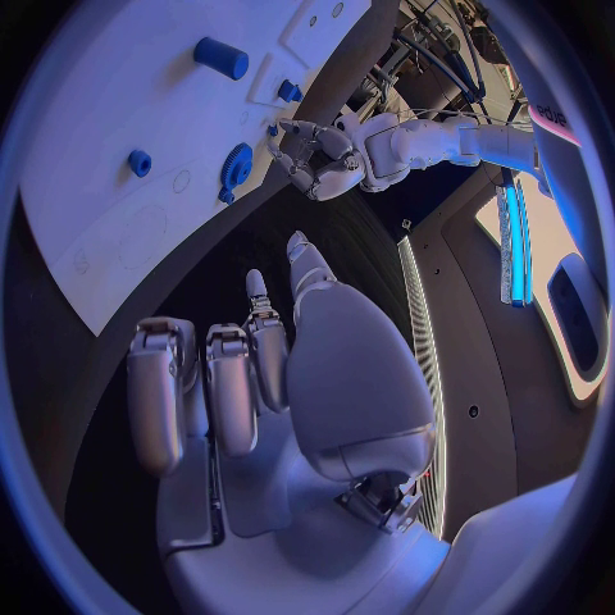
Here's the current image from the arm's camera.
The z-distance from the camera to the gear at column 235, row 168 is 0.2 m.
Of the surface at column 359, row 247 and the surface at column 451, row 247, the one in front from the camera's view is the surface at column 359, row 247.
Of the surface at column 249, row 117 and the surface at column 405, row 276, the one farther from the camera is the surface at column 405, row 276.
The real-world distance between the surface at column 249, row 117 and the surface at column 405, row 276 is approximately 2.8 m.
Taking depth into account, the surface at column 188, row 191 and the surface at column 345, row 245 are 1.3 m apart.
